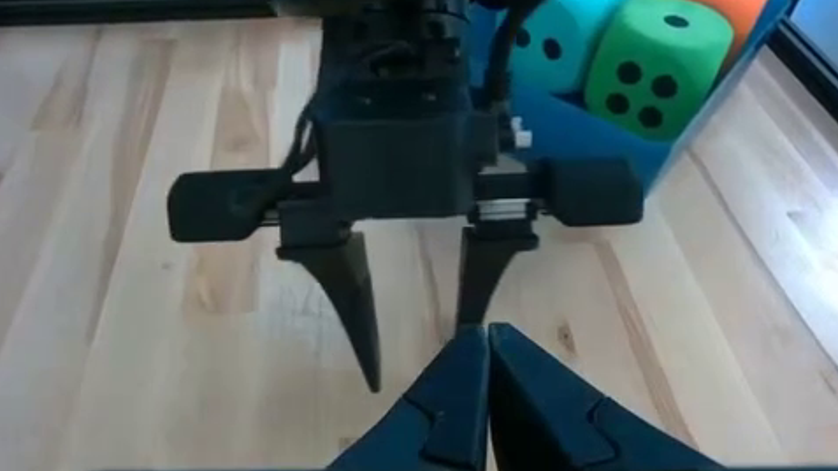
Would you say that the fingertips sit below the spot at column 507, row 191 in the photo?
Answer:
yes
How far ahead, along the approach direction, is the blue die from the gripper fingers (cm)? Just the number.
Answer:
34.8
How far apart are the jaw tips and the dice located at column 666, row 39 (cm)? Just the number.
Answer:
33.8
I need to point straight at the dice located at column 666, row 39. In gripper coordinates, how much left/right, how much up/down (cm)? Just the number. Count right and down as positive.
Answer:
(13.5, -6.0)
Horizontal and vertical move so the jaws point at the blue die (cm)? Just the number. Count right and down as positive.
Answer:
(7.7, -6.9)
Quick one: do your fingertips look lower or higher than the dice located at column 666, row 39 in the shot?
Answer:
lower
